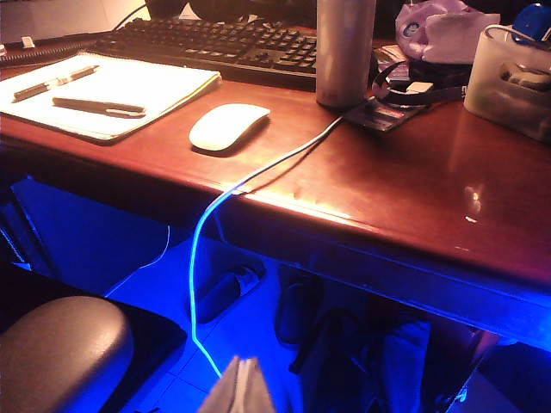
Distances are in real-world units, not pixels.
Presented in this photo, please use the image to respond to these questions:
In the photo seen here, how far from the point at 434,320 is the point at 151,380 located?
0.54m

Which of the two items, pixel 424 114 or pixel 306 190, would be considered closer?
pixel 306 190

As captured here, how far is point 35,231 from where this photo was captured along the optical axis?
1.00m

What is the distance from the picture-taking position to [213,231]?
37.6cm

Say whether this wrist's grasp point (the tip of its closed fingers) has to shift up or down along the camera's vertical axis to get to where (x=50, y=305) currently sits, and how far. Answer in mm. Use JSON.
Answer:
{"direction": "down", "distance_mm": 41}

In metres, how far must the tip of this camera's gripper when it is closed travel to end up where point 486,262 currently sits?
0.23

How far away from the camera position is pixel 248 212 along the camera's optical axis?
1.134ft

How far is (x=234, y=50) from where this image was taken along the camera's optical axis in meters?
0.61

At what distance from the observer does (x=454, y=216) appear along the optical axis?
0.31 meters

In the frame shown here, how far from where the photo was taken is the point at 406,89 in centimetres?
52.5

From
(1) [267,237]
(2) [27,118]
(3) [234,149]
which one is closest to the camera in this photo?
(1) [267,237]

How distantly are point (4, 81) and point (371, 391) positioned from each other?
829 millimetres

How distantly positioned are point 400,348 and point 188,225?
50.5 centimetres

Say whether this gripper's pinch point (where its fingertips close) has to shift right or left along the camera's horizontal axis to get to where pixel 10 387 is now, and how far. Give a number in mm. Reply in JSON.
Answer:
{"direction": "left", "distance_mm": 168}

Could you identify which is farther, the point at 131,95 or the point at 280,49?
the point at 280,49

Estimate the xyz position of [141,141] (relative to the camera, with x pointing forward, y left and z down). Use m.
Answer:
(0.437, 0.157, -0.074)

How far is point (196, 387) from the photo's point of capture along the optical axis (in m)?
1.01

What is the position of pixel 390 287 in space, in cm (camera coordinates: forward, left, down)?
(30.9, -8.5, 6.3)

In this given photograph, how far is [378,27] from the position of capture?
2.484ft

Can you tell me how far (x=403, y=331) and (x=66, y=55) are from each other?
797 mm

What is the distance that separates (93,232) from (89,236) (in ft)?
0.04

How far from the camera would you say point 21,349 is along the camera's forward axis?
0.28 m

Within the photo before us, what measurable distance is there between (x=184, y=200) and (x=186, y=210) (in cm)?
1.1

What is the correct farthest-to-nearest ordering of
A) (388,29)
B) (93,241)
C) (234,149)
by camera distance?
(93,241) > (388,29) > (234,149)

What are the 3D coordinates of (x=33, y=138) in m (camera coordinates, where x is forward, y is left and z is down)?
(0.457, 0.291, -0.080)

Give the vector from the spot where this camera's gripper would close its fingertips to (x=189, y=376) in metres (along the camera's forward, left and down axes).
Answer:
(0.937, 0.235, 0.406)

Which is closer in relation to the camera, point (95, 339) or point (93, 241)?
point (95, 339)
